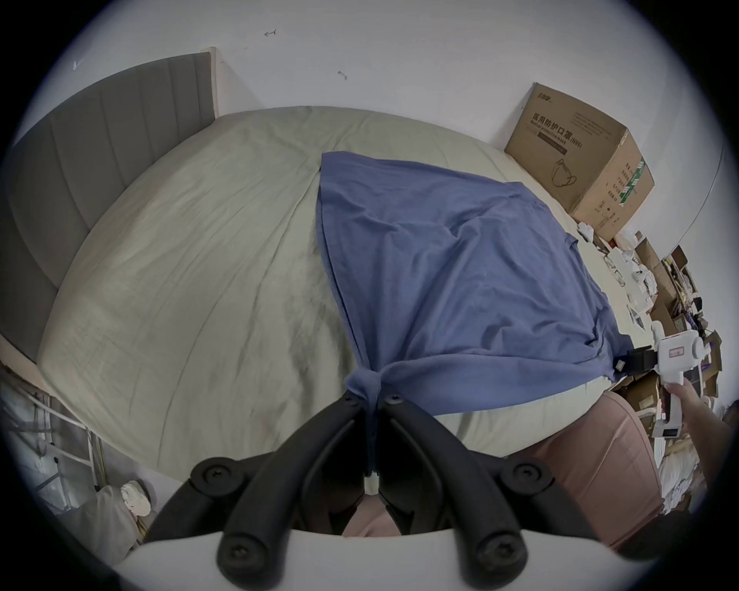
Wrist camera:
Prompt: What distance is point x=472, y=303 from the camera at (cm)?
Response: 23.5

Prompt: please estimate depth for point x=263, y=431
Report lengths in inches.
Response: 5.3

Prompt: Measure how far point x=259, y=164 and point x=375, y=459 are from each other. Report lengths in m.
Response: 0.466

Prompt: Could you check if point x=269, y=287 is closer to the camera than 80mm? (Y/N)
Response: N

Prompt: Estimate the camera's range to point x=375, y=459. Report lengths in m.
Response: 0.089

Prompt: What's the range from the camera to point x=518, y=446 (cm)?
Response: 15.1

